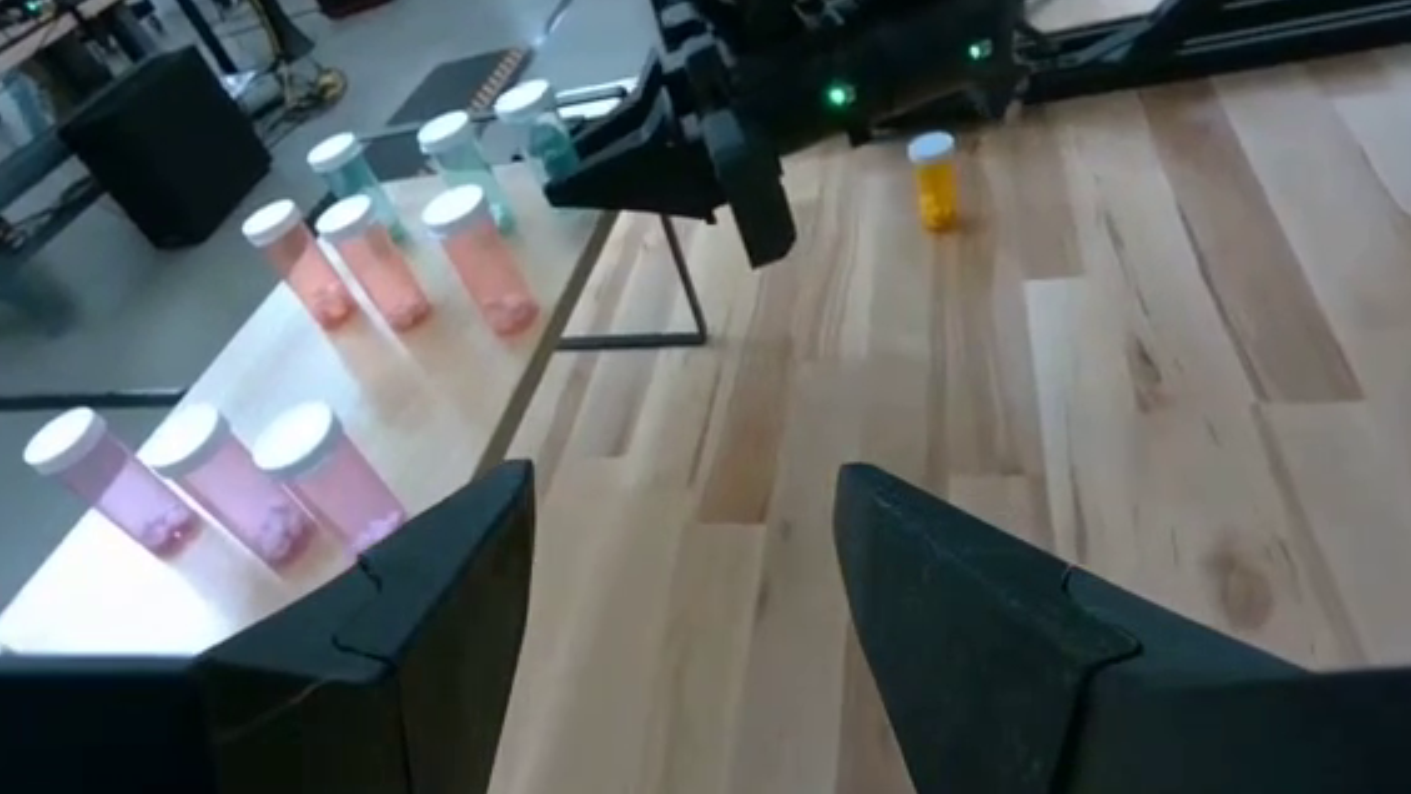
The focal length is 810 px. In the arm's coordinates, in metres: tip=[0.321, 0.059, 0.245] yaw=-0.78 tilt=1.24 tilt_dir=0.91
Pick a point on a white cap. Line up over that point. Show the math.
White cap: at (68, 438)
Where the gripper would land: below the picture
Gap right in the picture ≈ -0.235 m
Gap up in the picture ≈ 0.128 m
Picture right, in the arm's axes = (cos(yaw), sin(yaw)) = (cos(-0.78), sin(-0.78)) = (0.711, -0.703)
Picture up, in the arm's axes = (-sin(yaw), cos(yaw)) = (0.703, 0.711)
Move = gap right × picture right + gap up × picture up = -0.235 × (0.711, -0.703) + 0.128 × (0.703, 0.711) = (-0.077, 0.256) m
Target = tip + move = (0.321, 0.059) + (-0.077, 0.256) = (0.244, 0.315) m
Length of the move = √((-0.077)² + 0.256²) = 0.267 m
Lined up before moving (within 0.02 m)? 0.267 ≥ 0.02, so no
